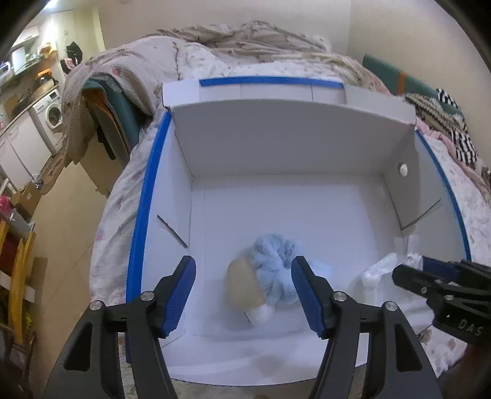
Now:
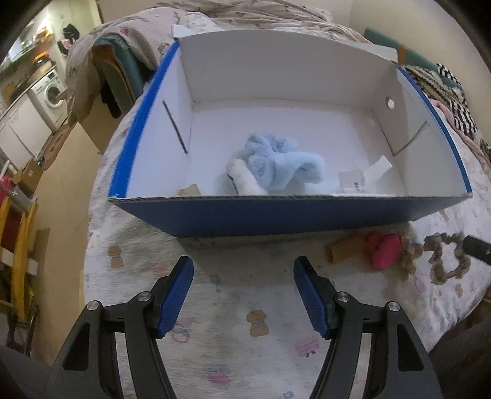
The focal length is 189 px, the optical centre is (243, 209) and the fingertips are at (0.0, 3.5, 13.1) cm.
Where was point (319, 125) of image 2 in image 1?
[327, 206]
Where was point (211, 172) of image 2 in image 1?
[214, 272]
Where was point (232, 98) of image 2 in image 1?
[234, 172]
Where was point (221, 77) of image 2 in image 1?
[222, 152]
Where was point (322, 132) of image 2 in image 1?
[331, 215]
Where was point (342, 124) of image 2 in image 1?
[351, 200]
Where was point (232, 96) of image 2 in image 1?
[234, 170]
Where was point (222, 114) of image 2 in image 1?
[223, 196]
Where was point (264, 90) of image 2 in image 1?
[269, 164]
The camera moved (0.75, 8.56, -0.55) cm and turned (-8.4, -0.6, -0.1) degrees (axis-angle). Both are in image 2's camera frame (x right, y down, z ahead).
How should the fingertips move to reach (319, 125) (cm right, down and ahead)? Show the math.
In image 1: (327, 206)
Lens distortion: too large to triangulate
Estimated depth ≈ 24.3 cm
Right of the camera ≈ 11.2 cm
Down from the camera ≈ -12.2 cm
Offset = (right, down, depth) - fingertips = (11.2, -12.2, 24.3) - (0.0, 3.5, 13.1) = (11.2, -15.7, 11.2) cm
Would closing now pinch that exact spot? no
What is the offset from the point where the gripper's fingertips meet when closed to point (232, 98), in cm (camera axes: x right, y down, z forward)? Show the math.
In image 1: (234, 172)
Lens distortion: too large to triangulate
Estimated depth ≈ 26.1 cm
Right of the camera ≈ -1.8 cm
Down from the camera ≈ -17.4 cm
Offset = (right, down, depth) - fingertips = (-1.8, -17.4, 26.1) - (0.0, 3.5, 13.1) = (-1.8, -20.9, 13.0) cm
Would closing now pinch that exact spot? no
